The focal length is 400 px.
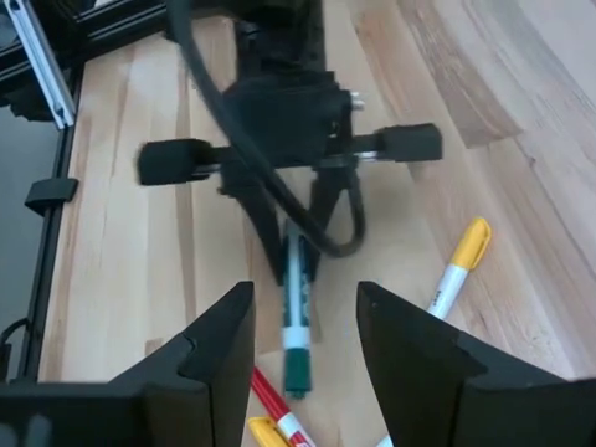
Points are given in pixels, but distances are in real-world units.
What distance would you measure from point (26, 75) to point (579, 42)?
58.6cm

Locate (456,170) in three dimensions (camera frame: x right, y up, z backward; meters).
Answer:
(0.114, 0.038, -0.301)

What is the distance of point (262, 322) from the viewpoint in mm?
282

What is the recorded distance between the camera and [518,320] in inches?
9.69

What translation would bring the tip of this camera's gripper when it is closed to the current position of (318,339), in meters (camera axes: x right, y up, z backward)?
(0.011, -0.058, -0.158)

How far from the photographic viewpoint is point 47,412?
0.111 feet

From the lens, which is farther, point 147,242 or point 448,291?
point 147,242

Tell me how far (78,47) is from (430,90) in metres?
0.422

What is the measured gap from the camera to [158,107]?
41.7 centimetres

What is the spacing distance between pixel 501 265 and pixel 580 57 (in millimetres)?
182

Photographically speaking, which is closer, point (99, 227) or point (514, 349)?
point (514, 349)

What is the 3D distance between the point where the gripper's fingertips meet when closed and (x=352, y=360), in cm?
16.5

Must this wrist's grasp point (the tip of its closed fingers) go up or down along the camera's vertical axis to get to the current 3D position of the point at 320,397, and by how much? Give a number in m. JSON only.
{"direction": "down", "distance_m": 0.089}

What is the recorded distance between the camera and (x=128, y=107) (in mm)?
430

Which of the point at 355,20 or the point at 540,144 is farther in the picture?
the point at 355,20

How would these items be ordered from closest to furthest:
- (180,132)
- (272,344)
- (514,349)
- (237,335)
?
(237,335), (514,349), (272,344), (180,132)

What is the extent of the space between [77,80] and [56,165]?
131 mm

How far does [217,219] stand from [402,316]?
0.868ft

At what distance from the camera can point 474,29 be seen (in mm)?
358

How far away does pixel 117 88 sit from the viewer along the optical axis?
0.452m

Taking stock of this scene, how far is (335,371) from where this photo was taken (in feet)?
0.841

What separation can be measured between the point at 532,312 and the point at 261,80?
20.5cm

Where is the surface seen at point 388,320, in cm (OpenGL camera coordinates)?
(1.8, -2.0, -8.4)

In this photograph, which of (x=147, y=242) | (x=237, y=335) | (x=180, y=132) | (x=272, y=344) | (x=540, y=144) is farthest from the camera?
(x=180, y=132)

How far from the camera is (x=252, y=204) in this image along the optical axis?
0.252 m

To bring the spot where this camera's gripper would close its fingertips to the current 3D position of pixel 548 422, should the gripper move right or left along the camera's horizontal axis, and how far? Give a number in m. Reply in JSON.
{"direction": "right", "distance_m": 0.025}

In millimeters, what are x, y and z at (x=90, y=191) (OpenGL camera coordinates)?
(-207, 32, -385)
